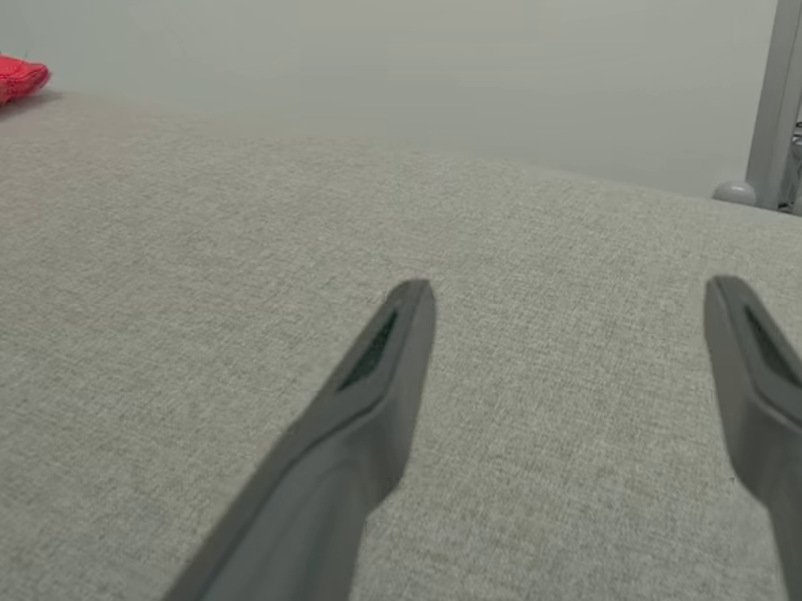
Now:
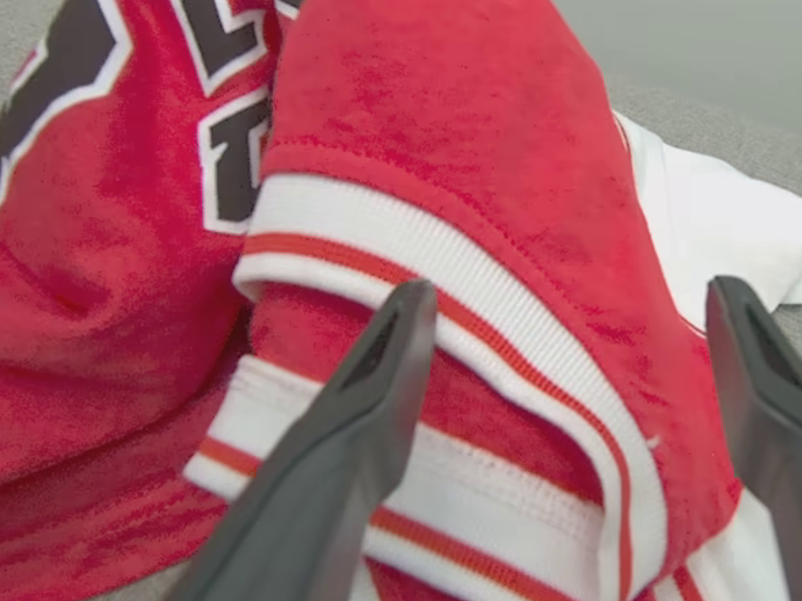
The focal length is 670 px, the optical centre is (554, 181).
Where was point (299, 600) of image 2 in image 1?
on the gripper
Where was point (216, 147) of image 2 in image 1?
moved
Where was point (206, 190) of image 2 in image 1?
moved
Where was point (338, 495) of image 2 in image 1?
on the gripper
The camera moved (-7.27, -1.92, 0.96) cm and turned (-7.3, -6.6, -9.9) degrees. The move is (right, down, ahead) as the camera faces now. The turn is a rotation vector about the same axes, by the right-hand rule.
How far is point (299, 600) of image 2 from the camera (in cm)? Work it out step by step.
In image 1: it moves with the camera, so can't triangulate
Depth by eye: about 5.8 cm
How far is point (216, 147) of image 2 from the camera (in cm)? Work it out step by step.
In image 1: it moved, so can't triangulate
Depth by eye: about 12.5 cm
